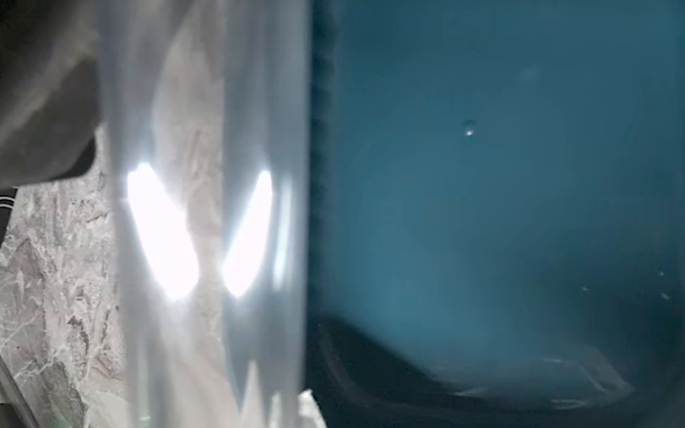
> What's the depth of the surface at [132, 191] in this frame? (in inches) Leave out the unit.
2.9
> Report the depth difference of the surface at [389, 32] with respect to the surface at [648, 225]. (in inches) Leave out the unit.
3.2
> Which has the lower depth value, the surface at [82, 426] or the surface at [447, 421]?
surface at [447, 421]
